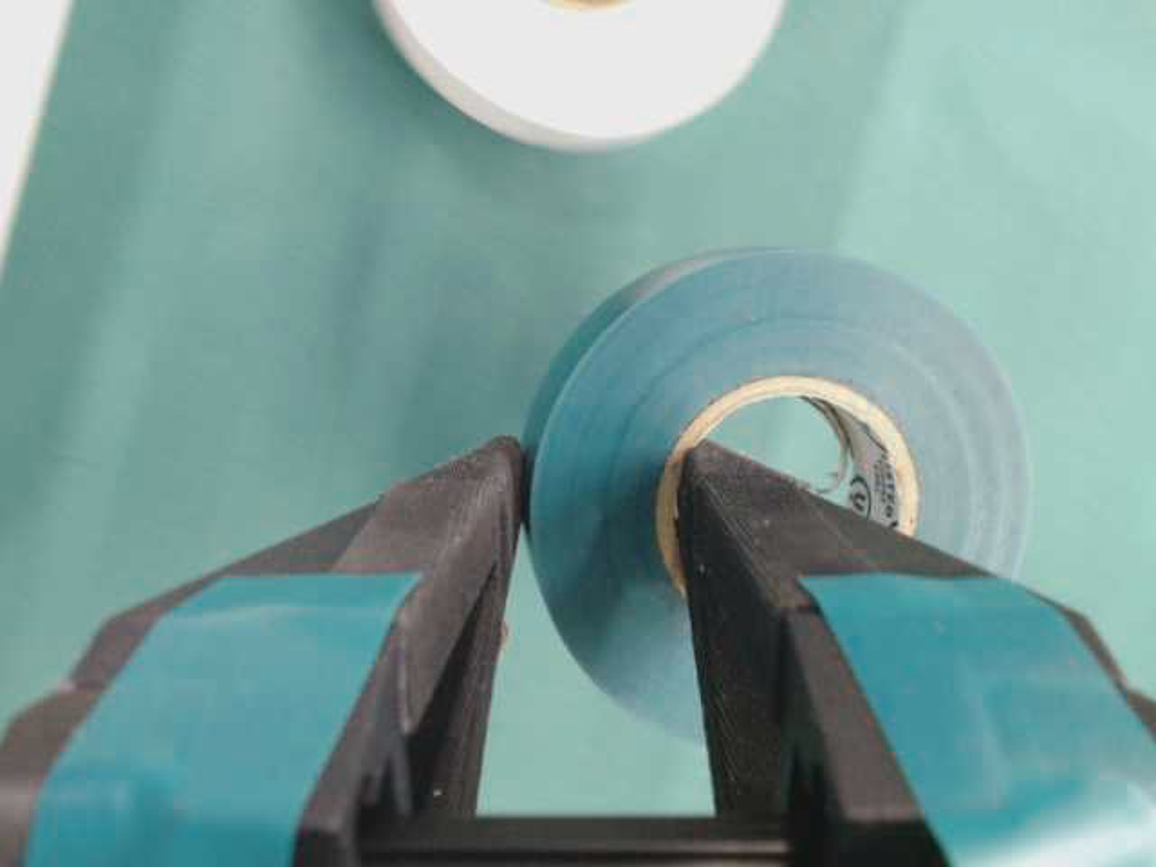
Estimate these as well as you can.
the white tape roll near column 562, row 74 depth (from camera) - 8 inches
